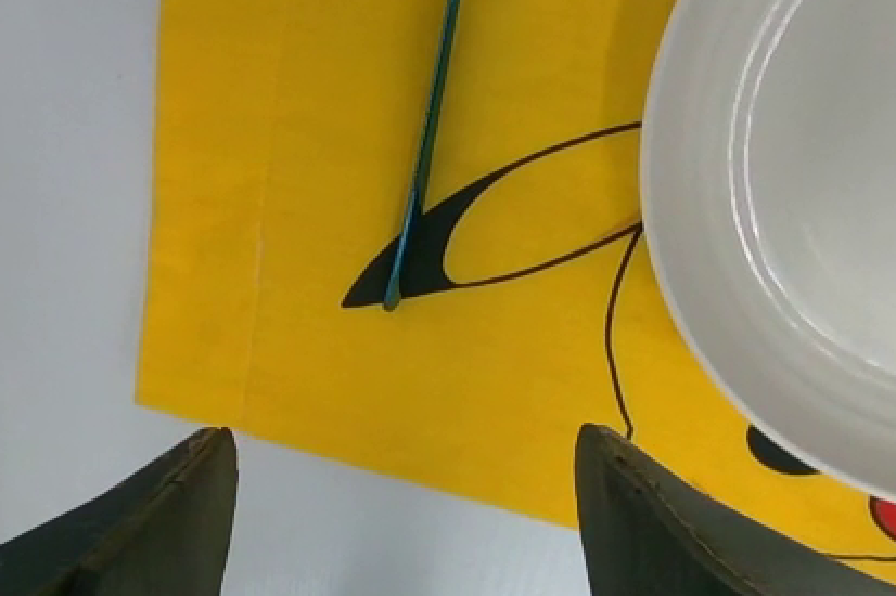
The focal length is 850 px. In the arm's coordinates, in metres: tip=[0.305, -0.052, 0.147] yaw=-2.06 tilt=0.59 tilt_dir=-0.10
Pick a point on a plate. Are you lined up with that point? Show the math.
Plate: pixel (860, 128)
Going straight down, the gripper lands at: (510, 270)
Error right in the image ≈ 0.092 m
Error up in the image ≈ 0.046 m
Image right, in the arm's axes = (cos(yaw), sin(yaw)) = (cos(-2.06), sin(-2.06)) = (-0.470, -0.883)
Image up, in the arm's axes = (-sin(yaw), cos(yaw)) = (0.883, -0.470)
Move = error right · image right + error up · image up = 0.092 · (-0.470, -0.883) + 0.046 · (0.883, -0.470) = (-0.003, -0.103) m
Target = tip + move = (0.305, -0.052) + (-0.003, -0.103) = (0.302, -0.155) m
Length of the move = √((-0.003)² + (-0.103)²) = 0.103 m
Lined up (within 0.02 m)? 0.103 ≥ 0.02, so no
